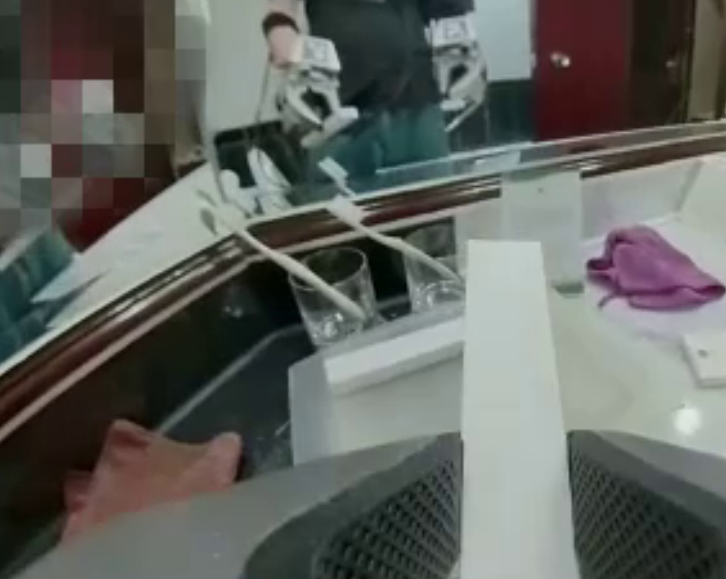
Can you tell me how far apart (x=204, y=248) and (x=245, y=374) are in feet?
0.44

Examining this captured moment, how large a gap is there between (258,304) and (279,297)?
0.02 meters

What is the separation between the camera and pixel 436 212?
0.43 metres

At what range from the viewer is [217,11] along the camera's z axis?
1711mm

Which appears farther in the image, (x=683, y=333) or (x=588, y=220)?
(x=588, y=220)

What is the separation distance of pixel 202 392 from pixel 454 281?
0.948ft

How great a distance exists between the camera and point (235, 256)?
41.4 centimetres

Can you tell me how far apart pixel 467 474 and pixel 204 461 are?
28.8 centimetres

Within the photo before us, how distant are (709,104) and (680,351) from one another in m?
2.92

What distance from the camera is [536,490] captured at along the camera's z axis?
98mm

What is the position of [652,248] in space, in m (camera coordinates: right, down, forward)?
(0.348, -0.044, 0.381)

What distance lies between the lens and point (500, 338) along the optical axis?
0.385 ft

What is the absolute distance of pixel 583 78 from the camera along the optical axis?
151.0cm

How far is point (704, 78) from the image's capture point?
5.722ft

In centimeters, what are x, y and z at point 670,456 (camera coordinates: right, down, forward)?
(6.8, 4.3, 7.0)

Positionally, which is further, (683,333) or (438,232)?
(438,232)

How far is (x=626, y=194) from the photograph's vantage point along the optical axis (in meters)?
0.46

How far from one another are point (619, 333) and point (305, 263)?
33.0cm

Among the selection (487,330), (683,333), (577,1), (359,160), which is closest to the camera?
(487,330)

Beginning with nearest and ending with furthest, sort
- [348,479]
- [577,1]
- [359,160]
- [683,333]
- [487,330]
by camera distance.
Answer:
[348,479] → [487,330] → [683,333] → [359,160] → [577,1]

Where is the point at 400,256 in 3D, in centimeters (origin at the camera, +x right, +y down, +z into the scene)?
(4.1, -3.8, 44.5)

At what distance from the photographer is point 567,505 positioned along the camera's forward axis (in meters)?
0.10

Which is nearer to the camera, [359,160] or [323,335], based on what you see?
[323,335]
